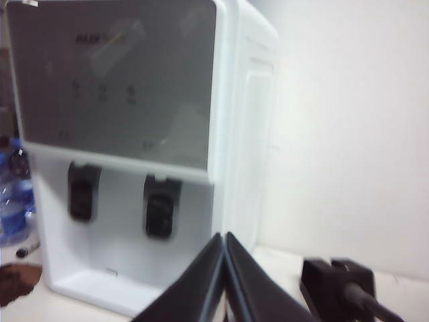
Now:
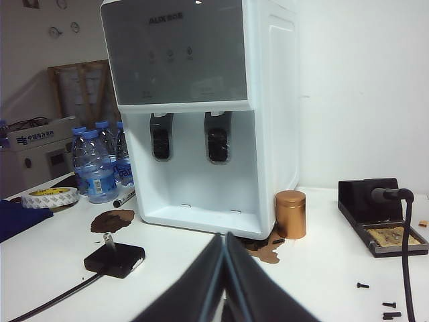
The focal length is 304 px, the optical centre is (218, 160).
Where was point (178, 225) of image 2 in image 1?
[96, 305]
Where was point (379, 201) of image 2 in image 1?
[351, 301]
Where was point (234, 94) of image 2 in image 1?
[190, 160]
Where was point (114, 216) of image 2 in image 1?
[14, 274]
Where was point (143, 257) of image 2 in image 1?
out of view
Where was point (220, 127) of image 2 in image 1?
[165, 194]
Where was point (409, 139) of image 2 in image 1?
[383, 213]
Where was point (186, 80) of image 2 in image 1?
[123, 128]
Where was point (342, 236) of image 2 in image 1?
out of view
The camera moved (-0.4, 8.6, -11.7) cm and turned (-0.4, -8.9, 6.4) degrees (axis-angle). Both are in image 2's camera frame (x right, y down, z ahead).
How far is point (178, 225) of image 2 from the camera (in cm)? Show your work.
Same point in image 1: (96, 305)
Lens distortion: small
Without the rotation = (96, 305) rotated by (0.4, 8.9, -6.4) degrees = (164, 306)
Parallax in y = 306 − 225 = 81 px
Pixels from centre = 306 − 160 = 146 px
Depth = (focal length × move down − pixels from centre × move ahead) ÷ parallax = (304 × 8.6 − 146 × (-11.7)) ÷ 81 = (2614.4 − (-1708.2)) ÷ 81 = 4322.6 ÷ 81 = 53.4 cm
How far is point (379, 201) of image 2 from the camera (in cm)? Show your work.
Same point in image 1: (351, 301)
Lens distortion: small
Without the rotation = (351, 301) rotated by (0.4, 8.9, -6.4) degrees = (428, 291)
Parallax in y = 291 − 201 = 90 px
Pixels from centre = 291 − 160 = 131 px
Depth = (focal length × move down − pixels from centre × move ahead) ÷ parallax = (304 × 8.6 − 131 × (-11.7)) ÷ 90 = (2614.4 − (-1532.7)) ÷ 90 = 4147.1 ÷ 90 = 46.1 cm
